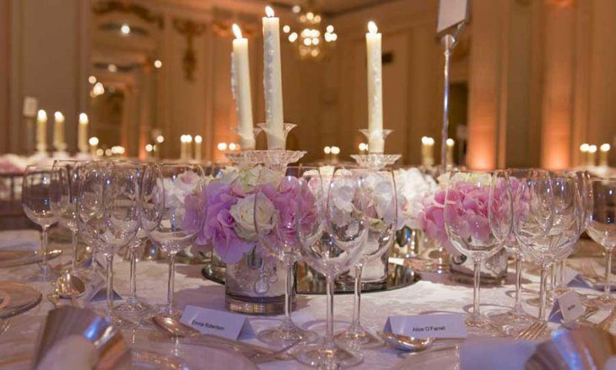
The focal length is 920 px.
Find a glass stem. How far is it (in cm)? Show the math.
Pixel: (329, 315)
Edge pixels: (329, 348), (330, 276)
Apparent size = sqrt((330 - 329)^2 + (348 - 276)^2) = 72 px
Actual size: about 8.3 cm
Distance from the camera = focal length * actual size / apparent size = 920 * 8.3 / 72 = 106.1 cm
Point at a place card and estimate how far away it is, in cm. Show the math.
Pixel: (428, 325)
Edge pixels: (385, 324), (466, 327)
Apparent size = sqrt((466 - 385)^2 + (327 - 324)^2) = 81 px
Actual size: about 9.8 cm
Distance from the camera = focal length * actual size / apparent size = 920 * 9.8 / 81 = 111.3 cm
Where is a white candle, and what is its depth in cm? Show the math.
Pixel: (273, 81)
Edge pixels: (268, 7), (275, 148)
Apparent size = sqrt((275 - 268)^2 + (148 - 7)^2) = 141 px
Actual size: about 21.2 cm
Distance from the camera = focal length * actual size / apparent size = 920 * 21.2 / 141 = 138.3 cm
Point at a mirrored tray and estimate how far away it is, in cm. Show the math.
Pixel: (317, 280)
Edge pixels: (202, 275), (418, 280)
Apparent size = sqrt((418 - 202)^2 + (280 - 275)^2) = 216 px
Actual size: about 34.1 cm
Distance from the camera = focal length * actual size / apparent size = 920 * 34.1 / 216 = 145.2 cm
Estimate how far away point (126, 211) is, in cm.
118.0
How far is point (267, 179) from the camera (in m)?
1.173
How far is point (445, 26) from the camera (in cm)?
175.0
